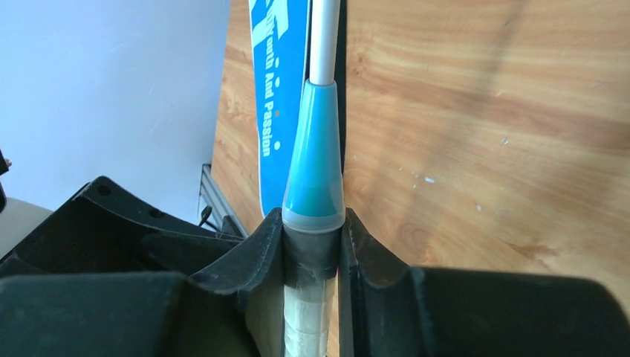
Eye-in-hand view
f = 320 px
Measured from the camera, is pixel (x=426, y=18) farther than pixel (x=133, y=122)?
no
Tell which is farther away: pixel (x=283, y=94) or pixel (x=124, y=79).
pixel (x=124, y=79)
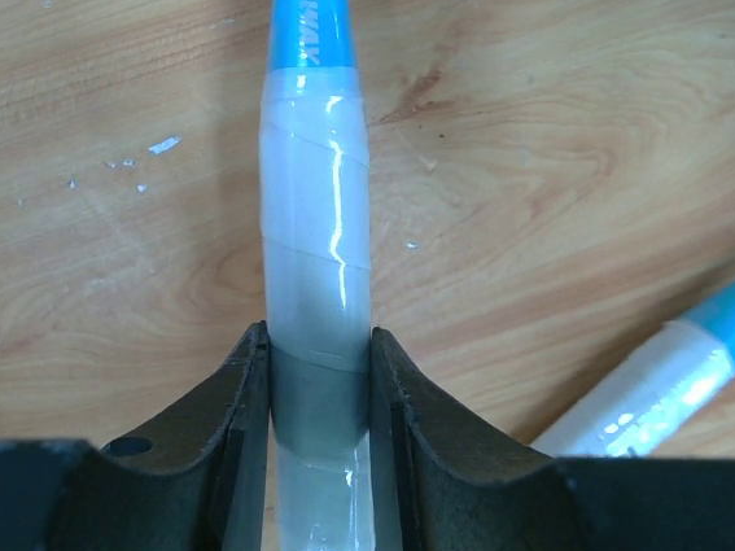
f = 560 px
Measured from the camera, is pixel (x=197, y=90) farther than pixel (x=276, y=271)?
yes
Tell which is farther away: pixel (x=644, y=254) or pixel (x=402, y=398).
pixel (x=644, y=254)
